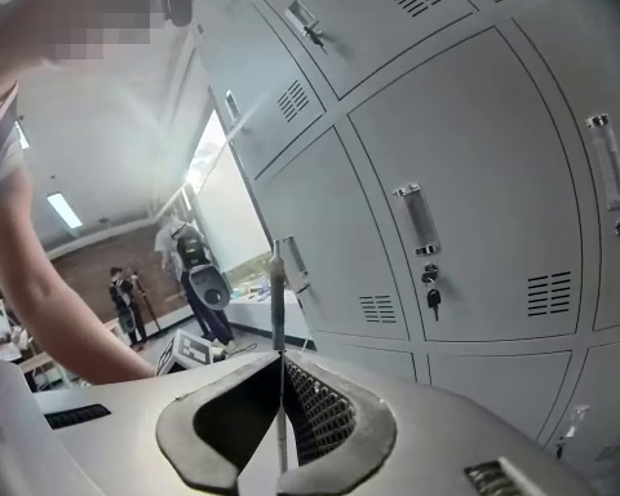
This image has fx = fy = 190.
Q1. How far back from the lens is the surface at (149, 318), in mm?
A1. 3126 millimeters.

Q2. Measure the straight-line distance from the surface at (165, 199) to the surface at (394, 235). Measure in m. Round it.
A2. 4.37 meters.

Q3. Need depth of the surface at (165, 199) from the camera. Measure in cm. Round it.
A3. 328 centimeters.

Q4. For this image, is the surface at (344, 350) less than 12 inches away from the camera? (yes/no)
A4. No.

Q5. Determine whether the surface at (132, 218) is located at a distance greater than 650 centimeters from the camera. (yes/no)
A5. No.

